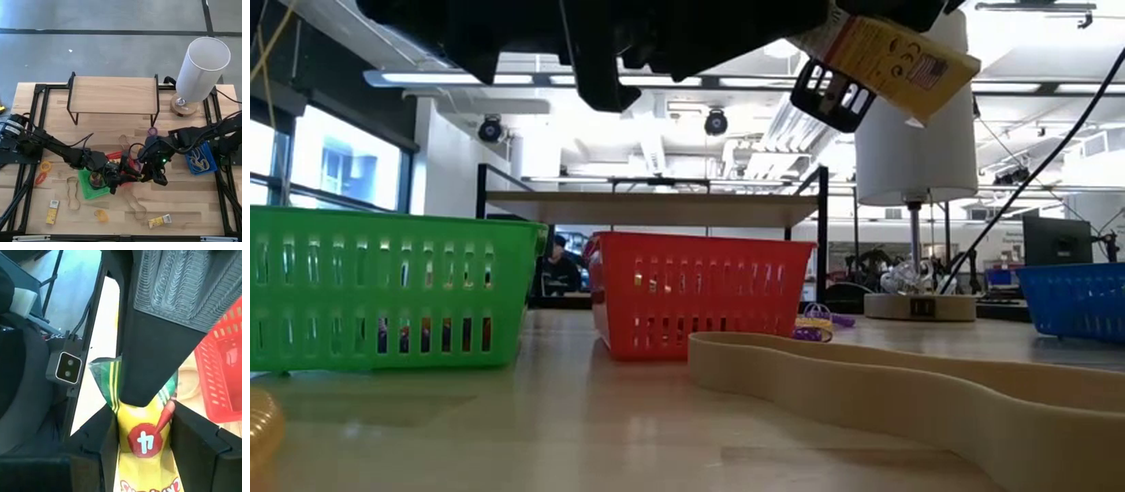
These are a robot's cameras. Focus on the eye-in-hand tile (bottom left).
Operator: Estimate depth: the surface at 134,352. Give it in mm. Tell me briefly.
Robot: Around 70 mm.
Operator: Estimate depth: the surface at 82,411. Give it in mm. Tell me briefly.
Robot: Around 343 mm.
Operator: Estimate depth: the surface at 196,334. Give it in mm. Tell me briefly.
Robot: Around 63 mm.
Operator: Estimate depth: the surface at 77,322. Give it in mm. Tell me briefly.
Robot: Around 1745 mm.
